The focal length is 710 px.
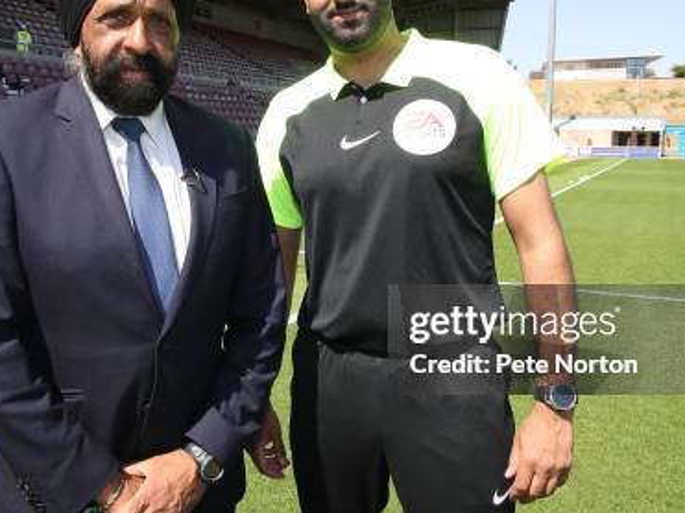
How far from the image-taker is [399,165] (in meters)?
1.75

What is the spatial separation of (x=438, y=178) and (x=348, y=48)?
0.43m

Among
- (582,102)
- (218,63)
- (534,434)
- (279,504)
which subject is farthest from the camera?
(582,102)

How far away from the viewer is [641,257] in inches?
402

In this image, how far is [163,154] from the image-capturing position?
1.58 meters

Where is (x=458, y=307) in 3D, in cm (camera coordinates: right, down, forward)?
(29, 13, 181)

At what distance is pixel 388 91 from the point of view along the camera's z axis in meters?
1.84

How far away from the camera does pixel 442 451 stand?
5.73 ft

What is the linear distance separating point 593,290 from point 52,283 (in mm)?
7068

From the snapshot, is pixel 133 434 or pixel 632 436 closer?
pixel 133 434

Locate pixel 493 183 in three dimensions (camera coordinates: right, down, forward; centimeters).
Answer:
(38, -19, 180)

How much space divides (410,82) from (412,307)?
1.91 ft

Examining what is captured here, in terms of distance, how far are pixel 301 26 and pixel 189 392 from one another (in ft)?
147

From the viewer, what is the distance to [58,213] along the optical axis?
1363mm

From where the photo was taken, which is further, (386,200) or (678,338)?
(678,338)

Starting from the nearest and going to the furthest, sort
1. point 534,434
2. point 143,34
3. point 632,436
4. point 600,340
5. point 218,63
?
1. point 143,34
2. point 534,434
3. point 600,340
4. point 632,436
5. point 218,63

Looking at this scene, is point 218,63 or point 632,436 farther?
point 218,63

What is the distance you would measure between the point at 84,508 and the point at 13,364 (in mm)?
325

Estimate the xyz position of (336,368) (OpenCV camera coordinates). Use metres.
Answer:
(-0.02, 0.29, 1.87)

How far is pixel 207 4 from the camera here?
34608mm

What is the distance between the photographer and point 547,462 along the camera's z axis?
68.1 inches

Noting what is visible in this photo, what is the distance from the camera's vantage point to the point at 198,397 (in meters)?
1.63

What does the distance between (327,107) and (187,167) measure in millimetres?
491
